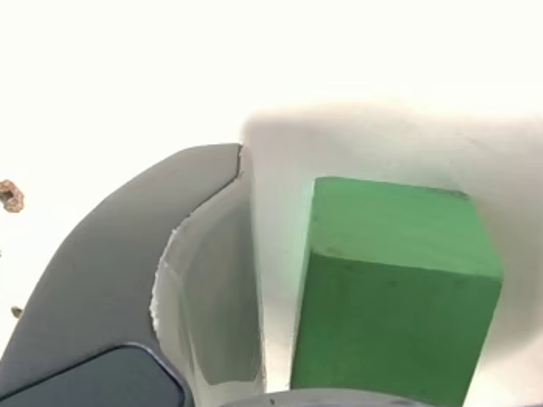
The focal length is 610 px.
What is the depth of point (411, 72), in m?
0.144
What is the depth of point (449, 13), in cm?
13.7
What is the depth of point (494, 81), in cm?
14.3
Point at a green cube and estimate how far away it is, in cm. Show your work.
Pixel: (394, 294)
Edge pixels: (305, 280), (495, 304)
Apparent size = √((495 − 305)² + (304 − 280)²) = 192 px
Physical size ≈ 4.0 cm
Distance from the camera = focal length × physical size ÷ apparent size = 610 × 4.0 ÷ 192 = 12.7 cm
